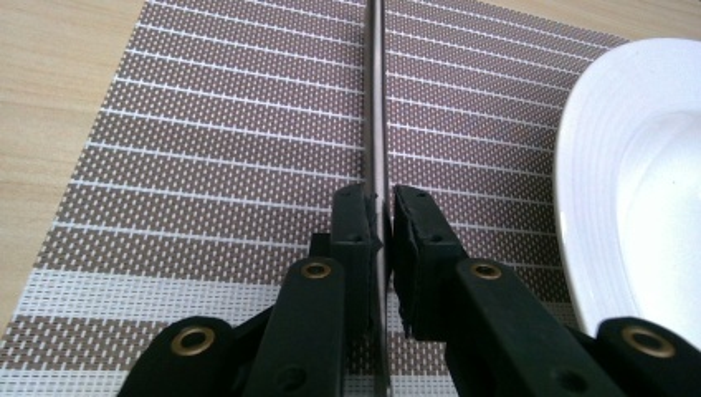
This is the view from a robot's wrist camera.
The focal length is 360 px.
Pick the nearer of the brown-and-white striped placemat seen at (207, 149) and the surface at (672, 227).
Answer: the brown-and-white striped placemat seen at (207, 149)
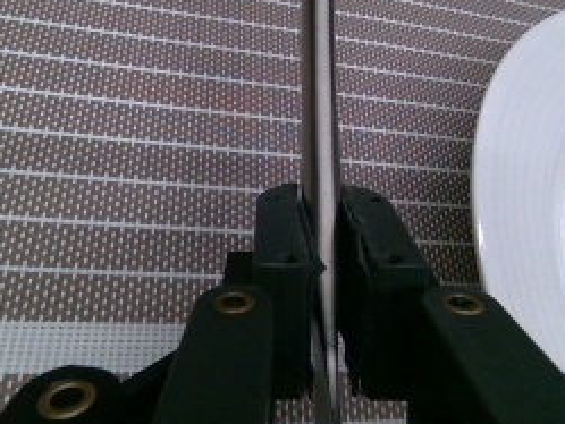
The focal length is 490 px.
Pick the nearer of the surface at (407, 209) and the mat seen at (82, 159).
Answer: the mat seen at (82, 159)
